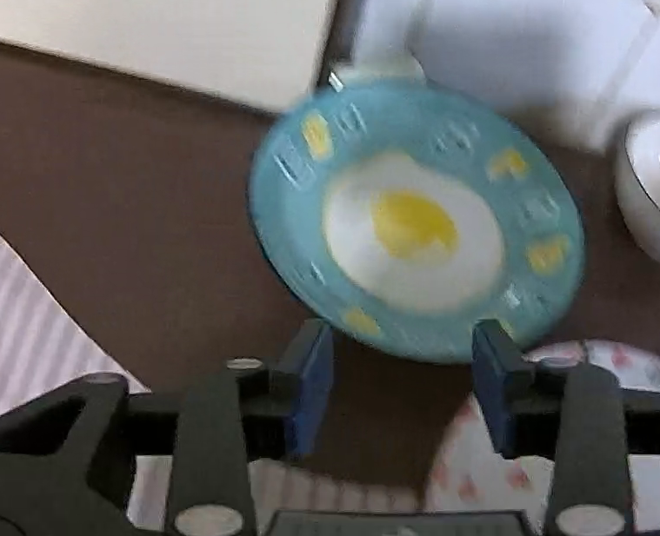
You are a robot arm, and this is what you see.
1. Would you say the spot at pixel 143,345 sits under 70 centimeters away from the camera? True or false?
True.
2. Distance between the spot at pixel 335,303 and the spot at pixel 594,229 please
20.0 centimeters.
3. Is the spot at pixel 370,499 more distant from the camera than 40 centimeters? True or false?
False.
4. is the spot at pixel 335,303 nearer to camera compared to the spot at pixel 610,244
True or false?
True.
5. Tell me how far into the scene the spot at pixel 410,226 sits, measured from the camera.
38.5 centimeters.
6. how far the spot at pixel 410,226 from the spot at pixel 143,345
17.0 centimeters.
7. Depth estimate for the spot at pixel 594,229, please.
41.9 centimeters.
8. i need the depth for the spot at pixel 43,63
40.8 centimeters.
